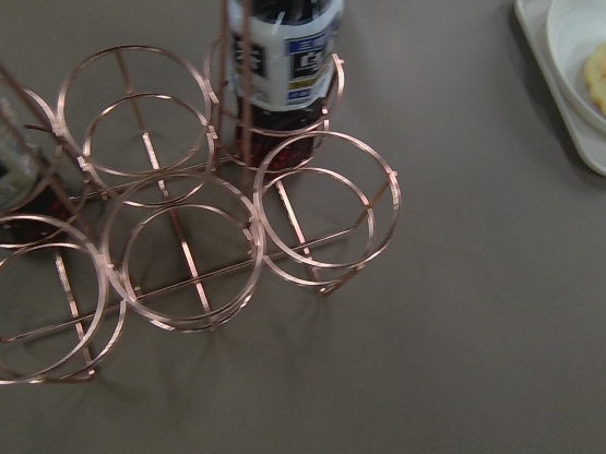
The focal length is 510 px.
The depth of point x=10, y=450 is 338 millimeters.
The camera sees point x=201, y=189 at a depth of 409 millimeters.
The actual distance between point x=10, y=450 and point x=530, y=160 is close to 471 millimeters.
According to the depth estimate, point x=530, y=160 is 465 millimeters from the camera.
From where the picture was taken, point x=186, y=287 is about 385 millimeters away.
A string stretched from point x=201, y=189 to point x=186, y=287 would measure 80 millimeters.
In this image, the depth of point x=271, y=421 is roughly 367 millimeters.
